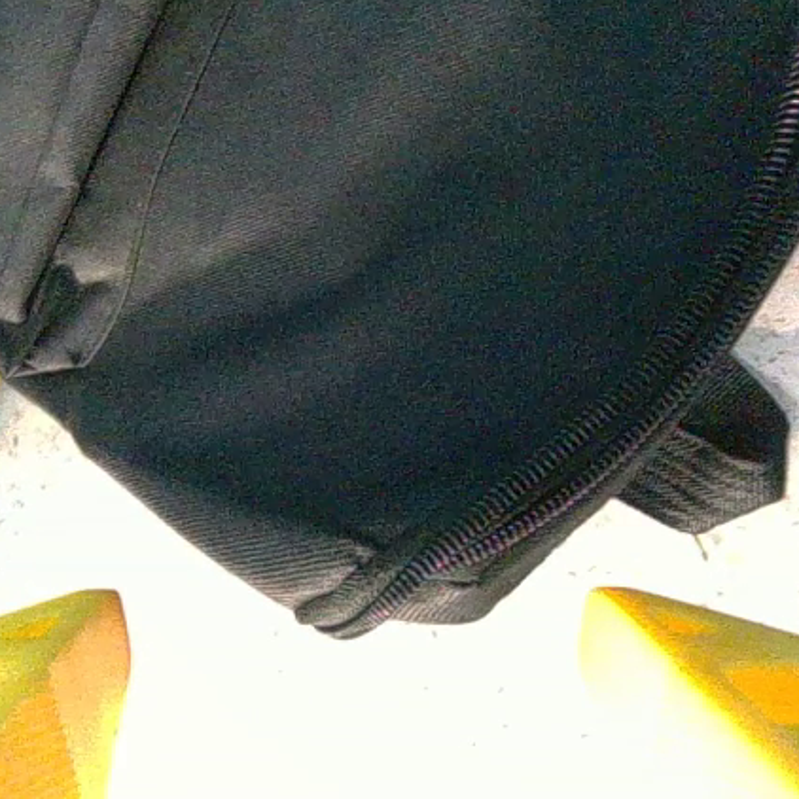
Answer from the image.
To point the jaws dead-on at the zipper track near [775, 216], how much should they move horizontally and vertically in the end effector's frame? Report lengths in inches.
Right by 2.8 in; up by 1.5 in.
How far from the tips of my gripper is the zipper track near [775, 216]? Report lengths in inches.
About 3.8 in.
